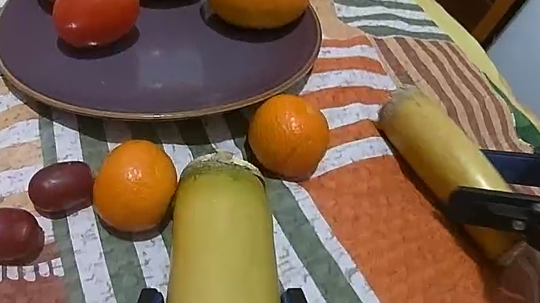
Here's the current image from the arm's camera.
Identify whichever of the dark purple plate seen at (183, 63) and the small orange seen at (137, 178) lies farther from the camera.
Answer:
The dark purple plate sits farther back.
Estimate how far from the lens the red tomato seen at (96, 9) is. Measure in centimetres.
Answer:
Roughly 16.5 centimetres from the viewpoint.
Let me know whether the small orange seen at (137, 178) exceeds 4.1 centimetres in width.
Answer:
no
